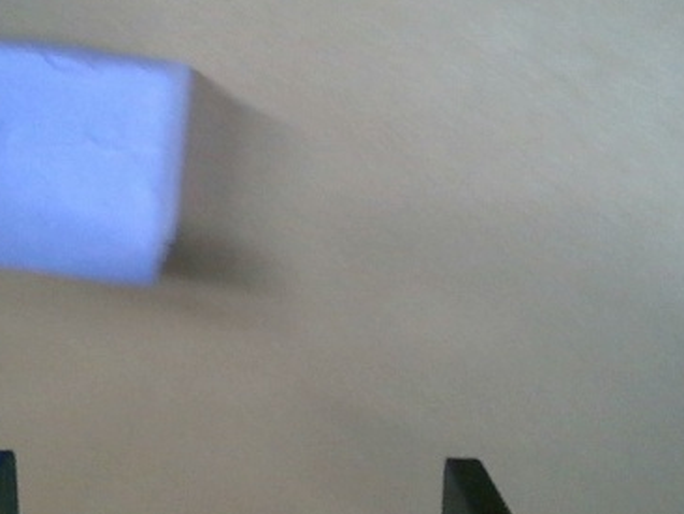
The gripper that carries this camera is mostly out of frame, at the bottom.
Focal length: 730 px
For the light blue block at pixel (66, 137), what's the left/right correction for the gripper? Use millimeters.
44 mm to the left
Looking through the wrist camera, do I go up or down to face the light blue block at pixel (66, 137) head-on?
up
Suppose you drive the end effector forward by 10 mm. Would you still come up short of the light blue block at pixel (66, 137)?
yes
